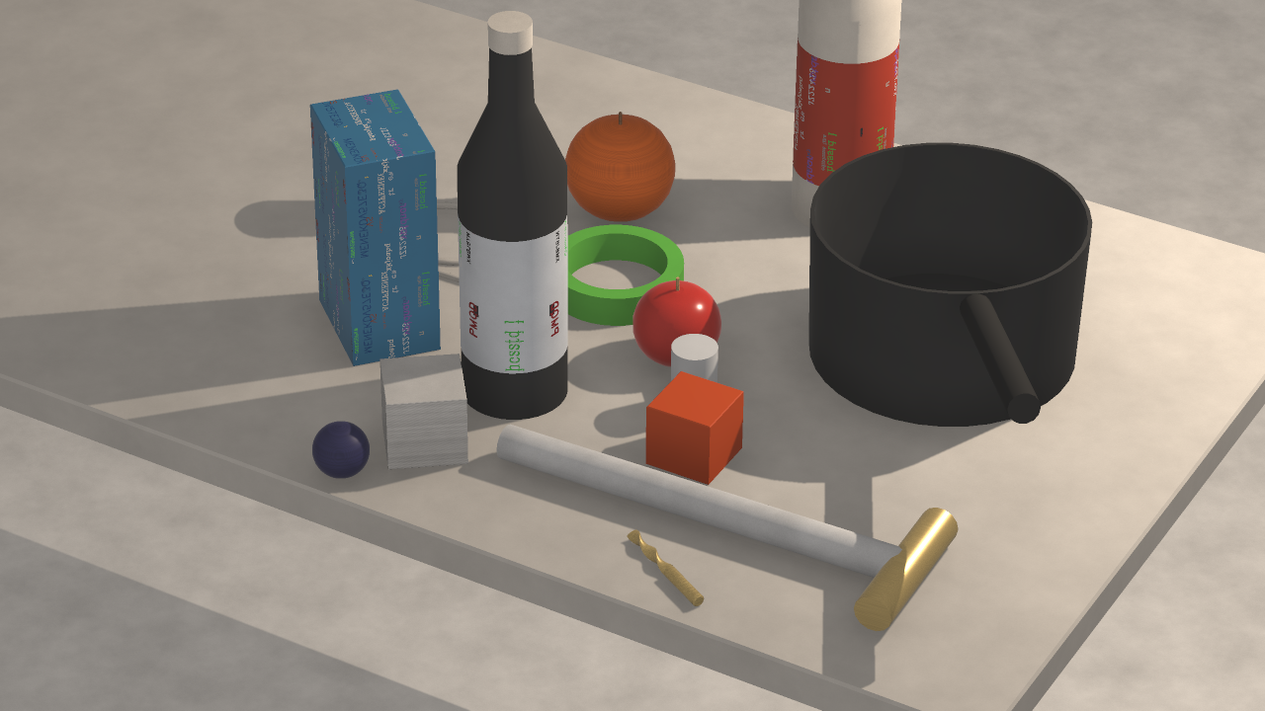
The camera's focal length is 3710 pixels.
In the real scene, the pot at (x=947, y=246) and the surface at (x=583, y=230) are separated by 0.27 m, point to point.
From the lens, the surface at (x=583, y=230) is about 2.78 m away.
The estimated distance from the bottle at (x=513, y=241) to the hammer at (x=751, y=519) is 0.25 m.
